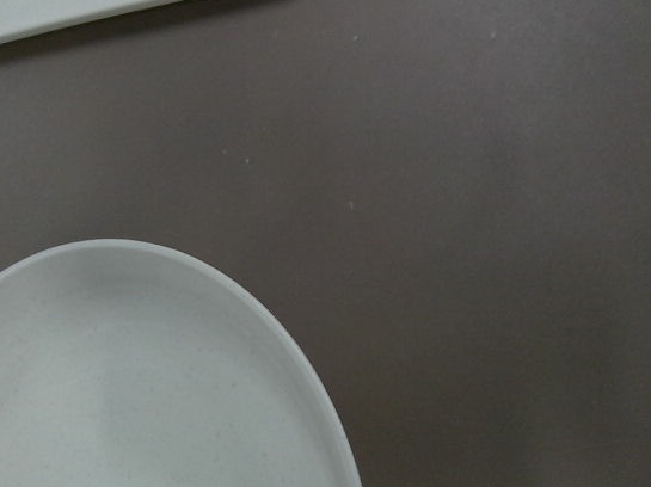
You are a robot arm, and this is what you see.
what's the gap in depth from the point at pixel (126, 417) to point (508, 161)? 2.8 in
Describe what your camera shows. A pale, smooth dish with a curved rim sits at the lower left on a plain brownish-grey surface, with the edge of another white object at the upper left.
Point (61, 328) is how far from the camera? 8.1 in
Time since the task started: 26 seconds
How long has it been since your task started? 26 seconds
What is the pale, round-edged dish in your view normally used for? It is normally used for holding or serving food.
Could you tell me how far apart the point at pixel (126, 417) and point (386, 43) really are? 8.6 in
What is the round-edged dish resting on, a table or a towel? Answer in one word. Table
